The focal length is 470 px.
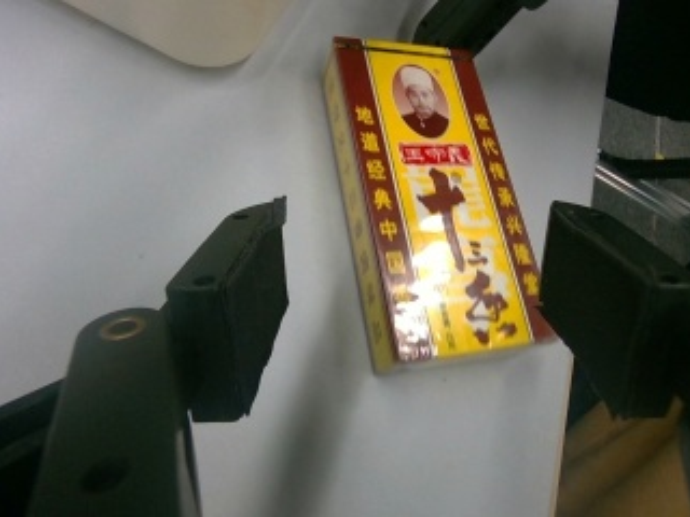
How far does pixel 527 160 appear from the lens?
209mm

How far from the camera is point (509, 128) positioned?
0.700ft

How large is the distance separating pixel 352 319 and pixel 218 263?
0.082 m

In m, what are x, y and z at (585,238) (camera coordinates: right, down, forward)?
(0.047, -0.004, 0.087)

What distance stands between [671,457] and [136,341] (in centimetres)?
20.8

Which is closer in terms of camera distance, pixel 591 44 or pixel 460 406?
pixel 460 406

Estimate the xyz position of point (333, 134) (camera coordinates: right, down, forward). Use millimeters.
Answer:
(-4, -47, 180)

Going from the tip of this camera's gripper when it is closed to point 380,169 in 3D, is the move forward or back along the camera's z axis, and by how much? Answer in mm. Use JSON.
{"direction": "forward", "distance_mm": 49}

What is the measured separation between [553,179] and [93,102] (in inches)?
7.34

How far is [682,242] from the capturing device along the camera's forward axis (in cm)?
122.8

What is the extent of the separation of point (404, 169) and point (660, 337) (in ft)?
0.333

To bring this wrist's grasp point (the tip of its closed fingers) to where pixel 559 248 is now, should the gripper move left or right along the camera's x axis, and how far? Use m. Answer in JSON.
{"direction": "right", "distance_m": 0.032}

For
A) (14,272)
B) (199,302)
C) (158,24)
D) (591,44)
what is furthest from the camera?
(591,44)

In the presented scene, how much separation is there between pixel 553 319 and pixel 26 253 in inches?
5.64

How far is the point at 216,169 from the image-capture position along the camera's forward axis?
0.546 ft

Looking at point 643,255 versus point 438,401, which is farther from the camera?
point 438,401

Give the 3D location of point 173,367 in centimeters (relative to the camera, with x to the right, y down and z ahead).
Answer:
(-2.4, 1.5, 6.9)

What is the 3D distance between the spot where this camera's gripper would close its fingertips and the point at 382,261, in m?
0.038

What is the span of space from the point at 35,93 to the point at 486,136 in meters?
0.154

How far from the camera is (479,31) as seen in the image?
185mm

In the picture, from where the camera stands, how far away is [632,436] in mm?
203

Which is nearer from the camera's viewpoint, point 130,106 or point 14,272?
point 14,272

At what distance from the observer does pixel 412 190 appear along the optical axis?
0.156 metres

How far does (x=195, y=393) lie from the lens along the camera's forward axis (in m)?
0.081

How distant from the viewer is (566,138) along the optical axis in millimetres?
222

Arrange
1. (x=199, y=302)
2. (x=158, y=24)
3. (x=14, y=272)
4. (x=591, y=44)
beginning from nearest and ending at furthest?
(x=199, y=302) < (x=14, y=272) < (x=158, y=24) < (x=591, y=44)

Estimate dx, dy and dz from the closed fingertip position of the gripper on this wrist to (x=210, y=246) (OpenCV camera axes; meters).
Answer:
(-0.039, 0.002, -0.018)
